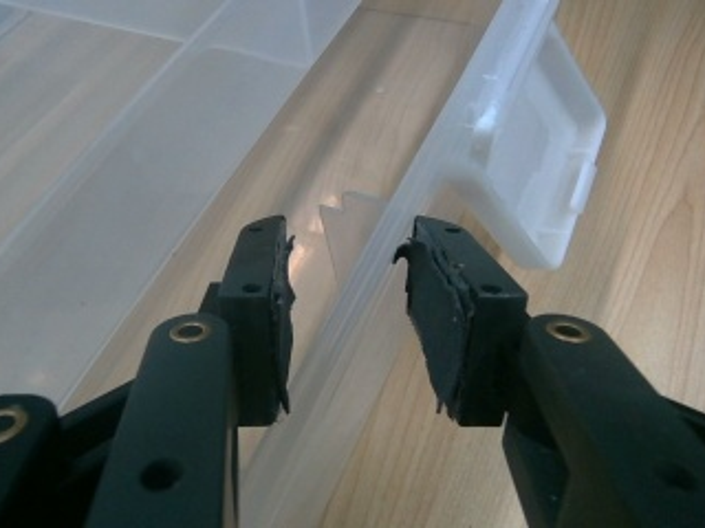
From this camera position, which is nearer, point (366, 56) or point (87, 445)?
point (87, 445)

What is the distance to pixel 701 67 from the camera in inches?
10.05

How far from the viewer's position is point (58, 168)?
0.257 m

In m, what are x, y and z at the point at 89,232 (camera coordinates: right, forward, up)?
(-0.135, 0.234, 0.016)

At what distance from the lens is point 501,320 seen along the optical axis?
7.9 centimetres

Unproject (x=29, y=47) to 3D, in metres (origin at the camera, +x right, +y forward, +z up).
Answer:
(-0.221, 0.308, 0.149)

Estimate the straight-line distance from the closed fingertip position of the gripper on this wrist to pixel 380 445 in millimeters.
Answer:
88

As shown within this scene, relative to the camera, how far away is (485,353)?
80mm

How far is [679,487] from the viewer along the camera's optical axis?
53 millimetres

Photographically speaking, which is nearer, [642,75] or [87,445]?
[87,445]

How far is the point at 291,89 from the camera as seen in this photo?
0.274 m

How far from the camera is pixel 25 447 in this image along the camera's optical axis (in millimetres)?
52

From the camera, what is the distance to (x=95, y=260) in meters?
0.225

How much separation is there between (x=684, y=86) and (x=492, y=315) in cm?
24.2

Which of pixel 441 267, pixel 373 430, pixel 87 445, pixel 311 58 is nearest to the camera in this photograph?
pixel 87 445

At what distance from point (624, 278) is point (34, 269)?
0.268 meters

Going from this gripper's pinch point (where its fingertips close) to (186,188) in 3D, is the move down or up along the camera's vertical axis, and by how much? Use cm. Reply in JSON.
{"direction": "up", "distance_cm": 4.2}

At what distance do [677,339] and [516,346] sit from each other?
0.139 metres

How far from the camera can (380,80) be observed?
27.2 cm

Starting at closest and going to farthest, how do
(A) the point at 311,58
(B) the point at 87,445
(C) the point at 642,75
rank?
(B) the point at 87,445
(C) the point at 642,75
(A) the point at 311,58

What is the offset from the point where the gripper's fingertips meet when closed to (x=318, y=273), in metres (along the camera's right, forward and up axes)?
(-0.016, 0.098, -0.002)

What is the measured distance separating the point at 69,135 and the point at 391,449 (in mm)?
250

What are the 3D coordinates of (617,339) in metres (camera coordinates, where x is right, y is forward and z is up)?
(0.098, 0.185, -0.028)

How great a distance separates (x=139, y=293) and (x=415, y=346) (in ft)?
0.411

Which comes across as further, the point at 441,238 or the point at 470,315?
the point at 441,238

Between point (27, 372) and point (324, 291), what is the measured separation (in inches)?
5.31

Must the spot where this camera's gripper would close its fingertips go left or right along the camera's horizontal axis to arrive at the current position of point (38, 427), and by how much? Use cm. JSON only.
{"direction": "left", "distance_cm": 3.9}
